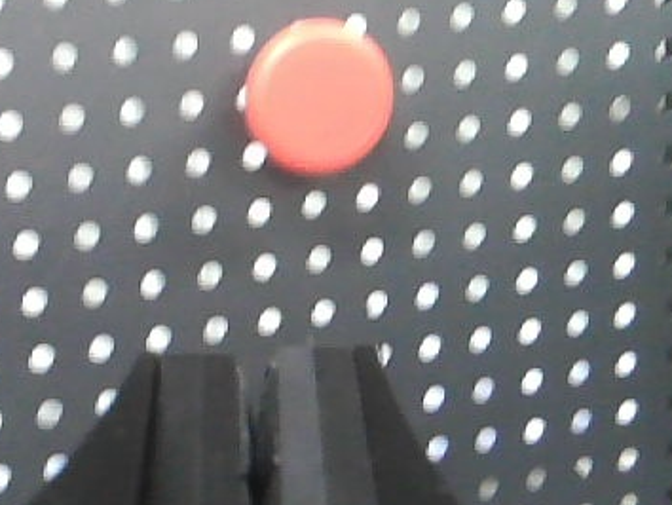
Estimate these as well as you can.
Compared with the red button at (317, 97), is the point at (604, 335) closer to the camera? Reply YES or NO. NO.
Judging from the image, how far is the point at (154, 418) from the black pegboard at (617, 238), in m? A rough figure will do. I'd say 0.22 m.
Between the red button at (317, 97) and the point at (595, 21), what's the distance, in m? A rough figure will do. I get 0.09 m.
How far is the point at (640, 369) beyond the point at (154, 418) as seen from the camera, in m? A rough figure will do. Close to 0.21 m.
